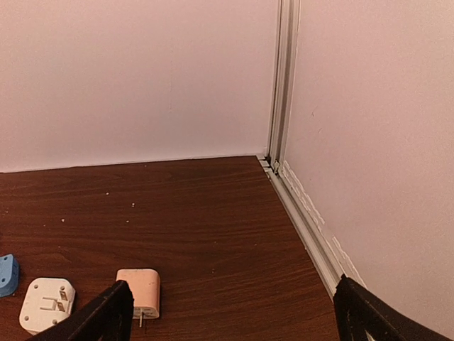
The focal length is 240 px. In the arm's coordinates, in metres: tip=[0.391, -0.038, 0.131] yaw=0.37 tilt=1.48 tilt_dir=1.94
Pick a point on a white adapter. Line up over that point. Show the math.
White adapter: at (50, 298)
Going straight down, the gripper lands: below the picture
Error right in the picture ≈ -0.183 m
Error up in the picture ≈ 0.032 m
Picture right, in the arm's axes = (cos(yaw), sin(yaw)) = (cos(0.37), sin(0.37)) = (0.932, 0.362)
Picture up, in the arm's axes = (-sin(yaw), cos(yaw)) = (-0.362, 0.932)
Move = error right × picture right + error up × picture up = -0.183 × (0.932, 0.362) + 0.032 × (-0.362, 0.932) = (-0.182, -0.036) m
New position = tip + move = (0.391, -0.038) + (-0.182, -0.036) = (0.209, -0.074) m
Distance to move = √((-0.182)² + (-0.036)²) = 0.186 m
Lined up before the move (within 0.02 m)? 0.186 ≥ 0.02, so no
